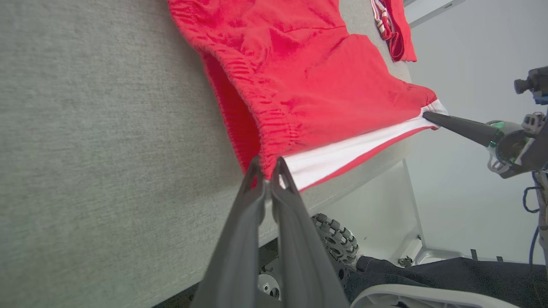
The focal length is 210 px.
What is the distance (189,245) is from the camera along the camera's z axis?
0.143 meters

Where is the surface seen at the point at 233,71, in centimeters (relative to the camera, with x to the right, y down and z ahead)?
(-2.3, -4.4, 12.3)

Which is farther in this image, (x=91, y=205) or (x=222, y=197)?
(x=222, y=197)

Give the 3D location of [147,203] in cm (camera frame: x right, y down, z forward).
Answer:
(-7.9, 3.5, 13.1)

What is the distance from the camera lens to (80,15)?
113mm

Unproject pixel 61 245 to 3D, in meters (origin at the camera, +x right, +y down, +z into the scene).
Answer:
(-0.111, 0.052, 0.105)

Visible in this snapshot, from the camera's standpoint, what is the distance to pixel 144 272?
4.91 inches

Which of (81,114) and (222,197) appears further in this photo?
(222,197)

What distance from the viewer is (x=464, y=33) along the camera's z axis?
926 mm

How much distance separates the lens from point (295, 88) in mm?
188

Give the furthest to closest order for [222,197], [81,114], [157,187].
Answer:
[222,197] → [157,187] → [81,114]

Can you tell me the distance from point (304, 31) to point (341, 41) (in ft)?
0.215

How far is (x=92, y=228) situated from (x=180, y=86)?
10.0 centimetres

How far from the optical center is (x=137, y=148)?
0.422 ft

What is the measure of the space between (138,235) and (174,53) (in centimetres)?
12.1

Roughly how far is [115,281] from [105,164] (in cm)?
6.7

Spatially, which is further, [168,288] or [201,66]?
[201,66]

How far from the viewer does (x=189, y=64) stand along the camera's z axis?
149 millimetres

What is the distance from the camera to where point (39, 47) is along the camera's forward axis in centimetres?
10.2

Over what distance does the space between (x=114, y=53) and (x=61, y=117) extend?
4.6 centimetres

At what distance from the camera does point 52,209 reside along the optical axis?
0.105 metres

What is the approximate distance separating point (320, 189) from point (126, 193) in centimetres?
17.5

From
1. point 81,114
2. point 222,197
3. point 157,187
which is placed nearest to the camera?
point 81,114
